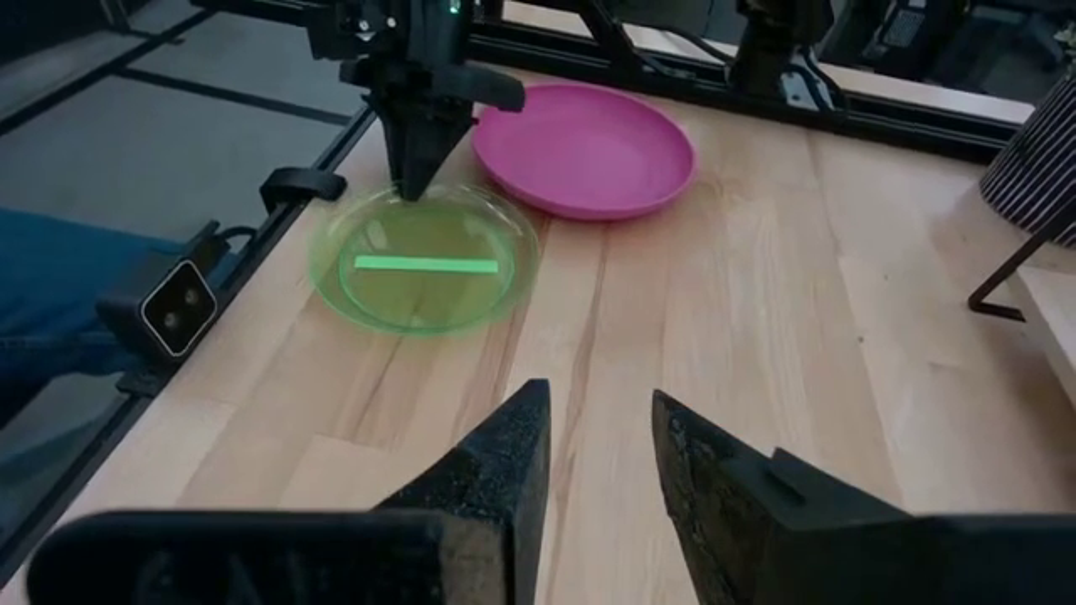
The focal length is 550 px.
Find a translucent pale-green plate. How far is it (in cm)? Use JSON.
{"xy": [424, 266], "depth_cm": 38.1}
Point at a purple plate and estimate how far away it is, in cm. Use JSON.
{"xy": [589, 157], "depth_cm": 48.4}
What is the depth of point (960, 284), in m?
0.431
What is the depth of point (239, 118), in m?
1.927
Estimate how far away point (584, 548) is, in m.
0.268
